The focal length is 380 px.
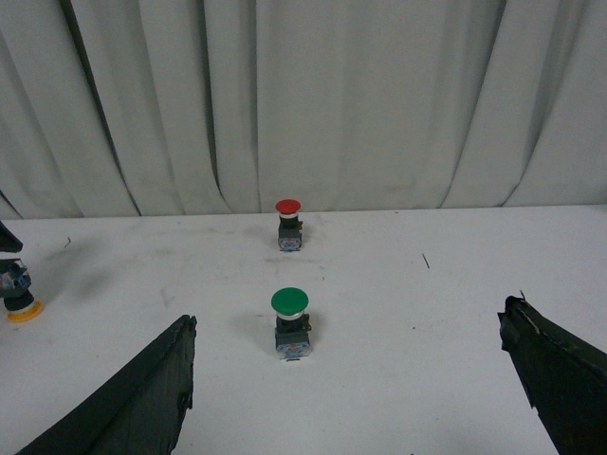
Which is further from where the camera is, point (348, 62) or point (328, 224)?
point (328, 224)

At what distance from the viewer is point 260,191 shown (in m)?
0.672

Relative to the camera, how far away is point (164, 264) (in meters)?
0.576

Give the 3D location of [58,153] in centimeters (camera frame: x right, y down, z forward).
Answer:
(-40.9, -13.2, 62.3)

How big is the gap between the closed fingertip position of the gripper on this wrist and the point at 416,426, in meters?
0.304

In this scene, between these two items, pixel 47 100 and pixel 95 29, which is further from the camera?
pixel 47 100

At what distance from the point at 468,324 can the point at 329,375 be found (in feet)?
0.603

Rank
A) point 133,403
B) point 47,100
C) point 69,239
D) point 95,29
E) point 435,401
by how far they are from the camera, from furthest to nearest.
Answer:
point 69,239
point 47,100
point 95,29
point 435,401
point 133,403

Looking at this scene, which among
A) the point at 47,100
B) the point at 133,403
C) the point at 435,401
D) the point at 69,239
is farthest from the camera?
the point at 69,239

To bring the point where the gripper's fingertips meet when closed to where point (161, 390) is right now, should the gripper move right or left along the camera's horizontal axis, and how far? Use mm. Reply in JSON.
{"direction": "left", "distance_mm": 38}

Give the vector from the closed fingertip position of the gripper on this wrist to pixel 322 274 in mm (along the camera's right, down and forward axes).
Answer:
(19, 38, 442)

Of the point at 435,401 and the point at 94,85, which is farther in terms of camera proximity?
the point at 94,85

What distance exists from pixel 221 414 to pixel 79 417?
1.081ft

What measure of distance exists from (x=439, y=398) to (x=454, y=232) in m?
0.331

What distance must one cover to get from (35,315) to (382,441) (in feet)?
1.483

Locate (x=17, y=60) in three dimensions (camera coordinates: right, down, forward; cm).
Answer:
(-41.1, -24.7, 53.7)

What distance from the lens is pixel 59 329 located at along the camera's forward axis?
0.464 m

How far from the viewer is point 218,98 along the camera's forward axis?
0.563m

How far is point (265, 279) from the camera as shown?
0.538 metres

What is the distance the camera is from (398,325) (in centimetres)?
45.2

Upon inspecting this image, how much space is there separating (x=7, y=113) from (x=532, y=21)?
0.787 m

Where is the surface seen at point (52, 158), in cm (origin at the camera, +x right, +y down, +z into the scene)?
(-43.2, -12.6, 64.2)

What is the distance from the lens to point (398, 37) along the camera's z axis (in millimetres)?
519

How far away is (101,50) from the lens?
528 mm

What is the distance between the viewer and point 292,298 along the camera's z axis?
0.380 metres

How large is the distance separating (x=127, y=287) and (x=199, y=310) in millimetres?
126

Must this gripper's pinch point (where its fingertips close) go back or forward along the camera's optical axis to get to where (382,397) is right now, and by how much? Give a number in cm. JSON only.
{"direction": "forward", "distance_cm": 26.9}
